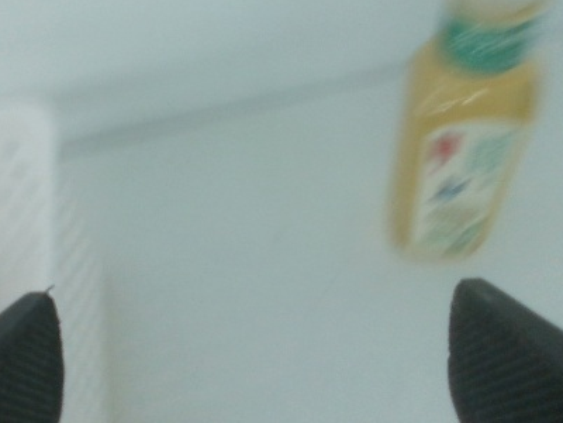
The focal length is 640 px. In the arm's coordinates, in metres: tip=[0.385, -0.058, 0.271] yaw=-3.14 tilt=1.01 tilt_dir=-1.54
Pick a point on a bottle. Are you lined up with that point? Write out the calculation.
Bottle: at (475, 68)
Going straight down, the gripper lands: below the image
Offset right in the image ≈ 0.102 m
Offset up in the image ≈ 0.165 m
Image right, in the arm's axes = (cos(yaw), sin(yaw)) = (cos(-3.14), sin(-3.14)) = (-1.000, -0.002)
Image up, in the arm's axes = (-sin(yaw), cos(yaw)) = (0.002, -1.000)
Move = offset right × image right + offset up × image up = 0.102 × (-1.000, -0.002) + 0.165 × (0.002, -1.000) = (-0.102, -0.165) m
Target = tip + move = (0.385, -0.058) + (-0.102, -0.165) = (0.283, -0.223) m
Distance to move = √((-0.102)² + (-0.165)²) = 0.194 m
Lined up (within 0.02 m)? 0.194 ≥ 0.02, so no
